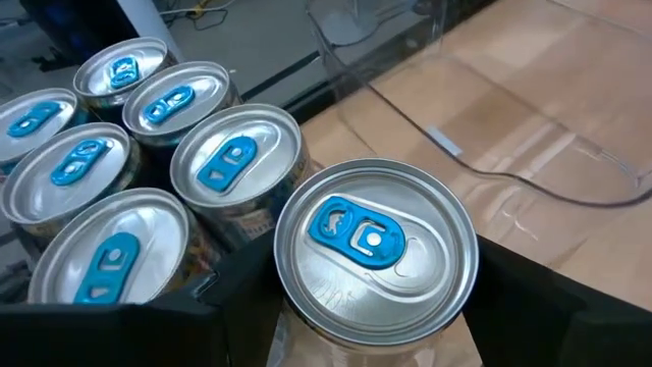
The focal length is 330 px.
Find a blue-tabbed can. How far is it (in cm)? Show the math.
Location: (375, 255)
Edge pixels: (276, 263), (478, 263)
Apparent size = 478 - 276 = 202 px
Real size ~ 5.1 cm
Distance from the camera = focal length * real size / apparent size = 330 * 5.1 / 202 = 8.3 cm
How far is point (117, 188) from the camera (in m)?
0.13
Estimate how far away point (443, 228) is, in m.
0.09
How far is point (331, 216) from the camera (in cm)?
9.1
